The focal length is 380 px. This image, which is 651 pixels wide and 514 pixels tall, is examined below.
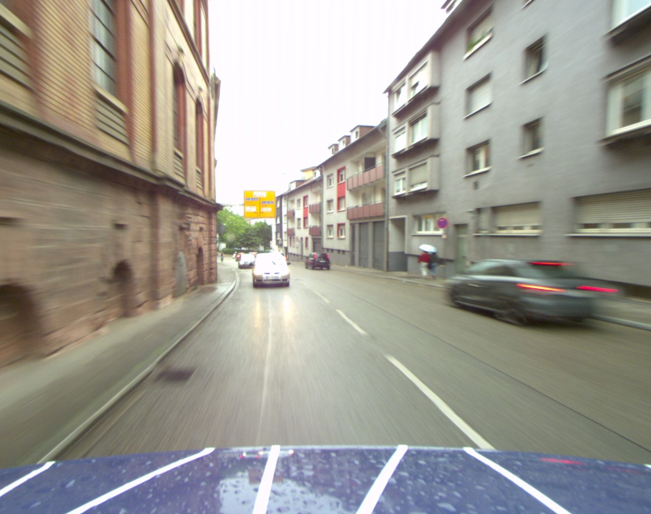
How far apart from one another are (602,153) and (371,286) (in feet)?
29.9

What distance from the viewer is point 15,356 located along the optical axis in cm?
444

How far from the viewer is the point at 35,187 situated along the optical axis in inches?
176

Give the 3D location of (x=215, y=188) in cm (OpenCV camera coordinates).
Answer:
(-542, -330, 1750)

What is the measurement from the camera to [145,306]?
8488 millimetres

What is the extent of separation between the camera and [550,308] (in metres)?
7.25

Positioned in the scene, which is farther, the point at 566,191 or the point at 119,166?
the point at 566,191

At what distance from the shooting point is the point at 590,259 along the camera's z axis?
476 inches

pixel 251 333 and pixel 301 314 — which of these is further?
pixel 301 314

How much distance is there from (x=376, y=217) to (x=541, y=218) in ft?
54.4

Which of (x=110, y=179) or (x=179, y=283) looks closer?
(x=110, y=179)

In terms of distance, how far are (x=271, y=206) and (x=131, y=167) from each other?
33.0 m

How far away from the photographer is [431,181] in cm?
2090

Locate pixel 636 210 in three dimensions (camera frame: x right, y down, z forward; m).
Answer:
(7.99, -1.22, 11.05)

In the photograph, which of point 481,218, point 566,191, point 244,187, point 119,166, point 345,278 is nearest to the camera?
point 119,166

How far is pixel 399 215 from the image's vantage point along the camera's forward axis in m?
26.2

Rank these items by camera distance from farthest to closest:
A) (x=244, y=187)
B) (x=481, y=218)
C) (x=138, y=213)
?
(x=244, y=187), (x=481, y=218), (x=138, y=213)

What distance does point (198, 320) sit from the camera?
8688 mm

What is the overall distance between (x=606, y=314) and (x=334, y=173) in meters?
34.9

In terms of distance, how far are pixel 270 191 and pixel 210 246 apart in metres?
24.3

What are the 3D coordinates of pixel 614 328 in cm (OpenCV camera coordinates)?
(463, 118, 685)

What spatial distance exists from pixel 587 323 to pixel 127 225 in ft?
28.3

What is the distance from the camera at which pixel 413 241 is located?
956 inches
